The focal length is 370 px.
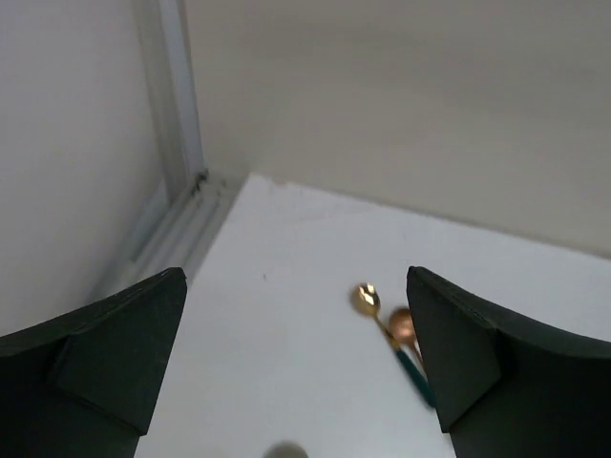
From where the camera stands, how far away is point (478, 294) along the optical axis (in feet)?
1.846

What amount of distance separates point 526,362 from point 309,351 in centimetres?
42.4

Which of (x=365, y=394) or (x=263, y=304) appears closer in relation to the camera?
(x=365, y=394)

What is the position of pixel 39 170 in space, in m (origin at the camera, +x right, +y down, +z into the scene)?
(-0.276, -0.066, 0.380)

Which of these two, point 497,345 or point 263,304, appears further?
point 263,304

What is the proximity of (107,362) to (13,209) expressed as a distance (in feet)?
1.183

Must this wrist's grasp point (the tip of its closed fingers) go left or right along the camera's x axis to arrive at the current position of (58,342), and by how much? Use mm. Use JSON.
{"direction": "left", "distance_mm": 46}

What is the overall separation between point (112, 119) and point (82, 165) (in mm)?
78

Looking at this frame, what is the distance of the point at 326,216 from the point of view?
63.8 centimetres

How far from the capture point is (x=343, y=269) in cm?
56.5

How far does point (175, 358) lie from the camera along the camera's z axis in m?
0.447

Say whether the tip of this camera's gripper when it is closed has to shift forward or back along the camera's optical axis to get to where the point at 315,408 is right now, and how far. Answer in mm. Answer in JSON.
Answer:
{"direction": "forward", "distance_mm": 277}

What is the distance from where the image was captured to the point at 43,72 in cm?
35.6

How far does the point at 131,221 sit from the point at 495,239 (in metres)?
0.616

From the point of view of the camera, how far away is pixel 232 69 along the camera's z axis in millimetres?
543

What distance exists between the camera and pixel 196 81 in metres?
0.568

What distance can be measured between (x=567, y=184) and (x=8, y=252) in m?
0.731

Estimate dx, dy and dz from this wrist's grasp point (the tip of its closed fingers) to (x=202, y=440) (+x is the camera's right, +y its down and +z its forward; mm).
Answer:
(-106, 202, 242)

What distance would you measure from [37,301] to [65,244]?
2.79 inches

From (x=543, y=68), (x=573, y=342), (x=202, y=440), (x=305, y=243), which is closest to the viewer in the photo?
(x=573, y=342)

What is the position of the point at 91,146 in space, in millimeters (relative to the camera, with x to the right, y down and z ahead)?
(-266, -108, 454)

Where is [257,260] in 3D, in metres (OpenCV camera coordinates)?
(-0.076, 0.038, 0.558)

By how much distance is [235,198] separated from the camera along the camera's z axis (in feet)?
2.114

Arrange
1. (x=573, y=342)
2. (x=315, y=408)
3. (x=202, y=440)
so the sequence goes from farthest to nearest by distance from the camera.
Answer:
(x=315, y=408) > (x=202, y=440) > (x=573, y=342)

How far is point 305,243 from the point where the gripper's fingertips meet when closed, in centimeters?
44.1

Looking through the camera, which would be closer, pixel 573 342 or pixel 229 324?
pixel 573 342

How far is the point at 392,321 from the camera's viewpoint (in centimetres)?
49.3
